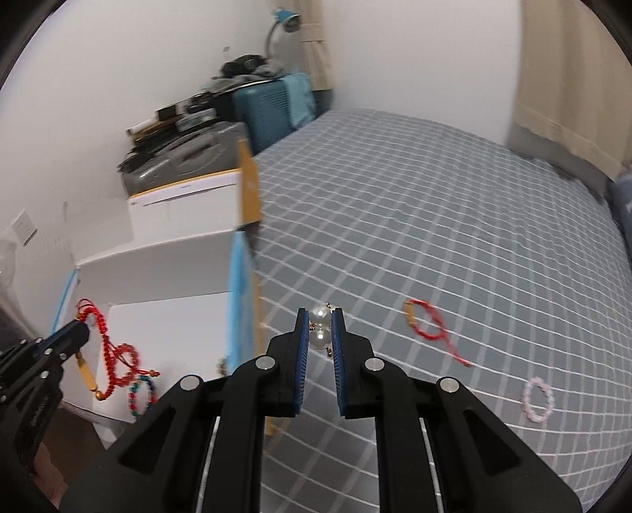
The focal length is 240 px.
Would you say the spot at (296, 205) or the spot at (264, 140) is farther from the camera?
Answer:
the spot at (264, 140)
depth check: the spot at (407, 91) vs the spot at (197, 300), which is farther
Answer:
the spot at (407, 91)
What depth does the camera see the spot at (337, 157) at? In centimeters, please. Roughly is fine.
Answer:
73 cm
